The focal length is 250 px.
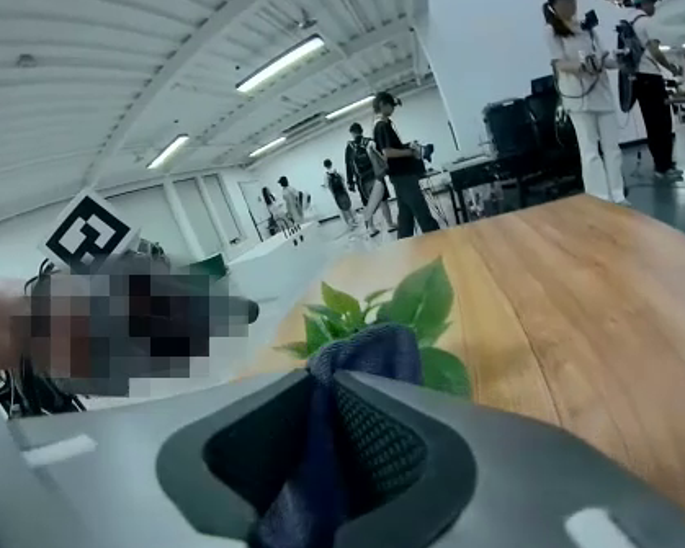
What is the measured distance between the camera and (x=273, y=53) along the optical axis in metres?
2.325

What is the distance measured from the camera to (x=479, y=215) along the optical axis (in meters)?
1.917

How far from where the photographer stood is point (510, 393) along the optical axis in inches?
10.56

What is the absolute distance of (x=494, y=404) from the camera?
10.46 inches

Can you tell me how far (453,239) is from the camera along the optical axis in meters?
0.779

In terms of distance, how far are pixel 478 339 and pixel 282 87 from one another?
4257 mm

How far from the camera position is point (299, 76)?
3007mm

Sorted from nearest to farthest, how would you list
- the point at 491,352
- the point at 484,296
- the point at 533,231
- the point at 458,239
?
the point at 491,352
the point at 484,296
the point at 533,231
the point at 458,239

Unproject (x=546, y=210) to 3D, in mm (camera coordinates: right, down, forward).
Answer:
(692, -198, 686)

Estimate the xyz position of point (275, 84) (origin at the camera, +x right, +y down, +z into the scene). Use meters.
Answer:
(-1.035, -2.966, 3.130)

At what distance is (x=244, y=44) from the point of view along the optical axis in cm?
194.1

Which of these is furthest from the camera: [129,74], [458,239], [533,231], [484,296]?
[129,74]

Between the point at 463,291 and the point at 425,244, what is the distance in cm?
35.7

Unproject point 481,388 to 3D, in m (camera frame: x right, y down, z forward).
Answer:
(0.183, 0.154, 0.294)

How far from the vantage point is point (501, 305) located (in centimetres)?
41.9

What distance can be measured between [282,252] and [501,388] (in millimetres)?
3094

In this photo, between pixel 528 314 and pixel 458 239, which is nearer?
pixel 528 314

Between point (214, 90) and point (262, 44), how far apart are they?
39.83 inches

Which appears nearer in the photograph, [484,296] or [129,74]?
[484,296]

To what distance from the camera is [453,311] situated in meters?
0.458

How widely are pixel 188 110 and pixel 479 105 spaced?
4040 millimetres

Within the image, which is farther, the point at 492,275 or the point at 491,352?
the point at 492,275

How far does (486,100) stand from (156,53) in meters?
3.763
